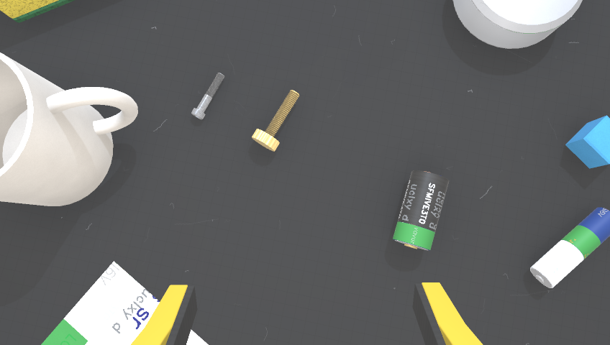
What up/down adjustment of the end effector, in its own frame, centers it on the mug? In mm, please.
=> 15 millimeters up
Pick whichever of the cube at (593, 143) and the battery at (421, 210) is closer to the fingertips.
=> The battery
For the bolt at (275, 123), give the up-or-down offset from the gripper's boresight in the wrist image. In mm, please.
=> 3 millimeters up
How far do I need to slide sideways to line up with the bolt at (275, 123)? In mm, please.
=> 19 millimeters to the left
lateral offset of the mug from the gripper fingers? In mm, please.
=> 140 millimeters to the left
